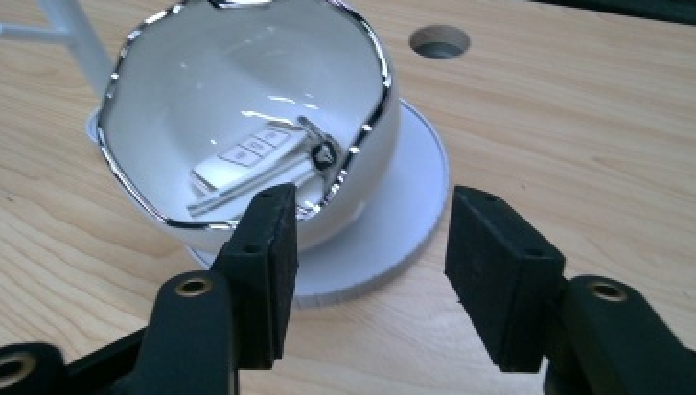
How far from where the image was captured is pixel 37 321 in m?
0.22

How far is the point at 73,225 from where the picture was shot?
258 millimetres

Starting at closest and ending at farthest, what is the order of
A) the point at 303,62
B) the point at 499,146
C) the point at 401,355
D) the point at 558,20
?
the point at 401,355 < the point at 303,62 < the point at 499,146 < the point at 558,20

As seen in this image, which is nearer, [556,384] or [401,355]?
[556,384]

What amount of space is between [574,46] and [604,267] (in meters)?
0.20

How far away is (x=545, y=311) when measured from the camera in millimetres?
76

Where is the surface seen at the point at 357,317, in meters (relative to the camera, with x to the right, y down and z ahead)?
(0.005, 0.061, 0.211)

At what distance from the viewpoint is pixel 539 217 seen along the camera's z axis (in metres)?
0.24

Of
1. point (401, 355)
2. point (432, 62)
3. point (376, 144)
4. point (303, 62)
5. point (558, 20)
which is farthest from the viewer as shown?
point (558, 20)

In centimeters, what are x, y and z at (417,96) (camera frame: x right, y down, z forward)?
(5.1, -7.4, 30.9)

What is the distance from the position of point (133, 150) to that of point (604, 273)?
24.4cm

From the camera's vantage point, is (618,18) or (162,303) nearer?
(162,303)

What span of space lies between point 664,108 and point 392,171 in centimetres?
19.7

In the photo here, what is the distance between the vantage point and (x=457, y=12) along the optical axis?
0.37 m

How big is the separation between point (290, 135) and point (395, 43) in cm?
16.5

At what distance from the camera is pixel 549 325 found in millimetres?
75

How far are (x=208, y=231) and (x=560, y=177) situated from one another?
0.21 metres

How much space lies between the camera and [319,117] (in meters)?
0.24

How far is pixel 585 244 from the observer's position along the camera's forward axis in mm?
228

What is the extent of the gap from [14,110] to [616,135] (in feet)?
1.49

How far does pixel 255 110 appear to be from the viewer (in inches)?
9.65

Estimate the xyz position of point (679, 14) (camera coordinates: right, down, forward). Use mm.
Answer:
(1155, -639, 1481)

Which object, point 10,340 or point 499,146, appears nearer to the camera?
point 10,340
